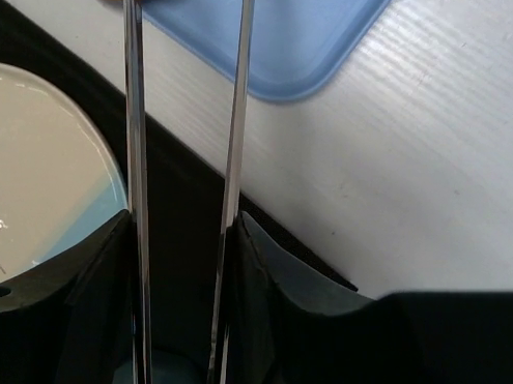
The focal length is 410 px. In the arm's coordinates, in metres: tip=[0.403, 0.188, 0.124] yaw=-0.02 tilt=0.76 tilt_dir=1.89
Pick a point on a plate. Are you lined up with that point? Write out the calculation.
Plate: at (8, 176)
Going straight down, the gripper lands at: (243, 173)
Error right in the image ≈ -0.169 m
Error up in the image ≈ -0.011 m
Image right, in the arm's axes = (cos(yaw), sin(yaw)) = (cos(-0.02), sin(-0.02)) = (1.000, -0.020)
Image up, in the arm's axes = (-sin(yaw), cos(yaw)) = (0.020, 1.000)
Move = error right × image right + error up × image up = -0.169 × (1.000, -0.020) + (-0.011) × (0.020, 1.000) = (-0.169, -0.008) m
Goal = tip + move = (0.403, 0.188) + (-0.169, -0.008) = (0.234, 0.180) m
Distance to move = √((-0.169)² + (-0.008)²) = 0.169 m
Lined up (within 0.02 m)? 0.169 ≥ 0.02, so no
